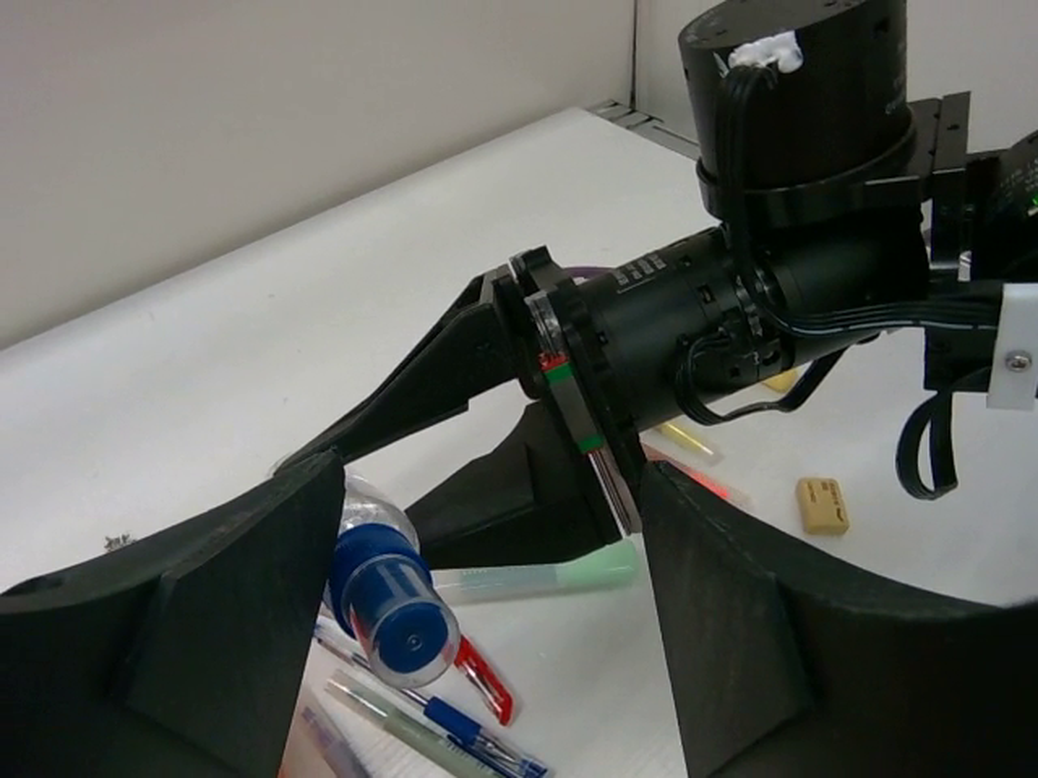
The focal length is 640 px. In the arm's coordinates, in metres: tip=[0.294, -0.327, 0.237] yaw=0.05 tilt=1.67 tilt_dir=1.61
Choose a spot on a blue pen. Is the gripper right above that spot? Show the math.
Blue pen: at (498, 754)
Where the gripper would land: (522, 751)
Offset right in the image ≈ -0.011 m
Offset up in the image ≈ -0.002 m
Image right, in the arm's axes = (cos(yaw), sin(yaw)) = (cos(0.05), sin(0.05)) = (0.999, 0.050)
Image up, in the arm's axes = (-sin(yaw), cos(yaw)) = (-0.050, 0.999)
Move = offset right × image right + offset up × image up = -0.011 × (0.999, 0.050) + (-0.002) × (-0.050, 0.999) = (-0.011, -0.003) m
Goal = tip + move = (0.294, -0.327) + (-0.011, -0.003) = (0.283, -0.330) m
Length of the move = √((-0.011)² + (-0.003)²) = 0.011 m
Lined up (within 0.02 m)? 0.011 < 0.02, so yes
